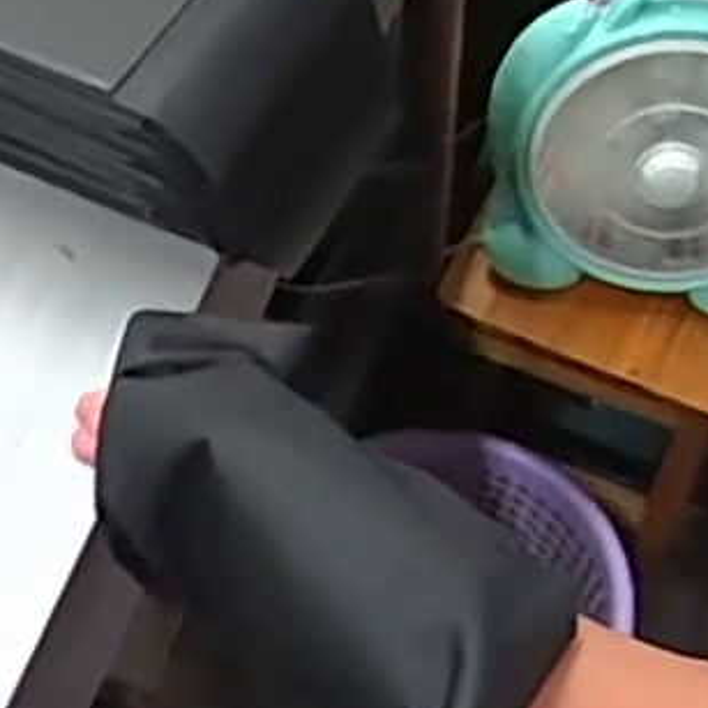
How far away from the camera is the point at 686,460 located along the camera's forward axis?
43.35 inches

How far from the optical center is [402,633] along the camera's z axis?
459 mm

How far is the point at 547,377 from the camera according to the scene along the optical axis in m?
1.101

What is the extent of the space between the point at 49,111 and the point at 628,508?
66.3cm

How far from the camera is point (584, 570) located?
1159mm

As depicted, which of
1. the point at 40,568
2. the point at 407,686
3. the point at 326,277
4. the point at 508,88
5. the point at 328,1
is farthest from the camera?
the point at 326,277

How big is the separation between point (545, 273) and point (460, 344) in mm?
89

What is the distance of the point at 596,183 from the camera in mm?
1050

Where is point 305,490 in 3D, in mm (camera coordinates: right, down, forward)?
(-15, 43, 486)

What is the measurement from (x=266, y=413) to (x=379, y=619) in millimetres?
90

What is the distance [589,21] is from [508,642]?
1.870ft

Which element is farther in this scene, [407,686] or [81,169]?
[81,169]

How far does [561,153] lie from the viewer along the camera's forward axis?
41.46 inches

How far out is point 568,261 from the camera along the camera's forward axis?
106.3cm

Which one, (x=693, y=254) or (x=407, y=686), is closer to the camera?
(x=407, y=686)

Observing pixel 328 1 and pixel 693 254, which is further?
pixel 693 254

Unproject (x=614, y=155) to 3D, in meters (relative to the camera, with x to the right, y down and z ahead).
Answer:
(0.170, -0.129, 1.009)

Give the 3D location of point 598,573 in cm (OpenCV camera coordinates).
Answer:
(18.4, 16.5, 115.8)

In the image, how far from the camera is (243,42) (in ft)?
2.247

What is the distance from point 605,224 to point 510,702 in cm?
65.3

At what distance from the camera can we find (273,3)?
695mm

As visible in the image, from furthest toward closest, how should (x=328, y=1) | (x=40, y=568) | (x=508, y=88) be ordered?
(x=508, y=88)
(x=328, y=1)
(x=40, y=568)

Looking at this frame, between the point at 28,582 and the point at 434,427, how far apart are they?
589 mm
